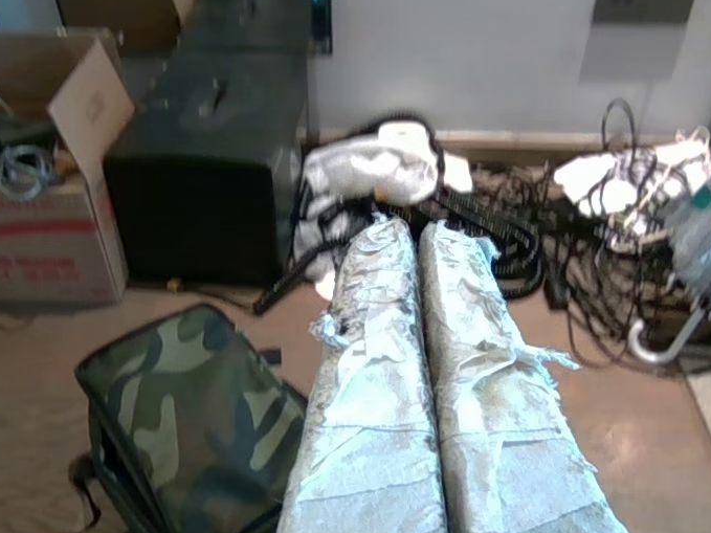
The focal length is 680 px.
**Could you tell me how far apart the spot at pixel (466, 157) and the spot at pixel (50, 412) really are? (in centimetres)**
Roughly 91.5 cm.

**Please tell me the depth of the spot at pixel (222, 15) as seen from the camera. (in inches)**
51.3 in, roughly.

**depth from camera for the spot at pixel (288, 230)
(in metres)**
Approximately 1.137 m.

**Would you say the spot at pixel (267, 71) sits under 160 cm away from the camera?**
yes

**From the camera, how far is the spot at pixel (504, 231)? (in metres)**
The spot at pixel (504, 231) sits about 1.188 m away.

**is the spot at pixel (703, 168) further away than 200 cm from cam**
no

